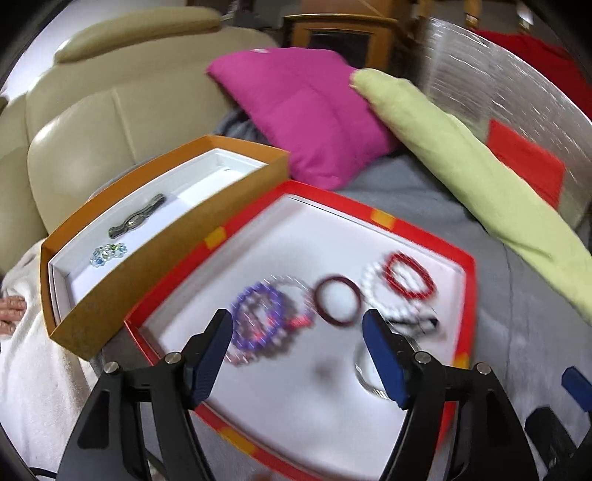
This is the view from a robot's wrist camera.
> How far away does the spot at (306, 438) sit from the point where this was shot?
12.5 cm.
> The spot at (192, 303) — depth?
19.8 cm.
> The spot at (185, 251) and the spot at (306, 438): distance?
20.6 cm.
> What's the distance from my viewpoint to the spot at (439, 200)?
34.6 cm.
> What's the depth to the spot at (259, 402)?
14.4 cm.
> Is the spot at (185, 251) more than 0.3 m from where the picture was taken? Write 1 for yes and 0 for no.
0
